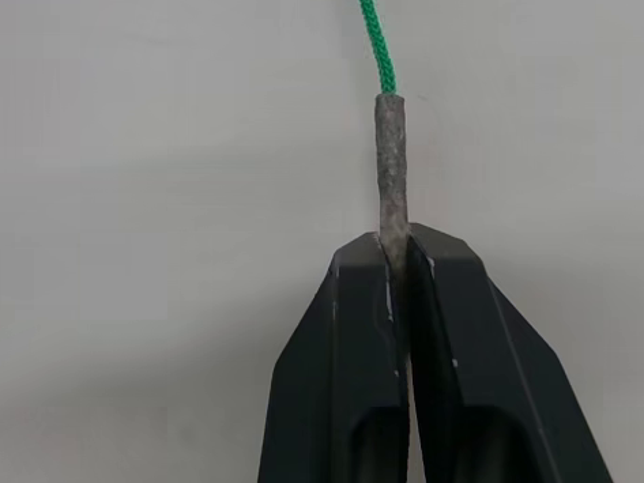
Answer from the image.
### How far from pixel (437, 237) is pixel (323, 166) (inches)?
1.2 inches

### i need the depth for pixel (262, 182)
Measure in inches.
4.2 inches

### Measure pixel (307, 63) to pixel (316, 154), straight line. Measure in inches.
0.8 inches

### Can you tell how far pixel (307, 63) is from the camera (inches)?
4.4 inches

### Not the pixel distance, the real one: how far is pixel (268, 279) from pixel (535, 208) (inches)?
2.1 inches

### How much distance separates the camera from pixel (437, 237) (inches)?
3.5 inches

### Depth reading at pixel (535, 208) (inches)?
4.1 inches

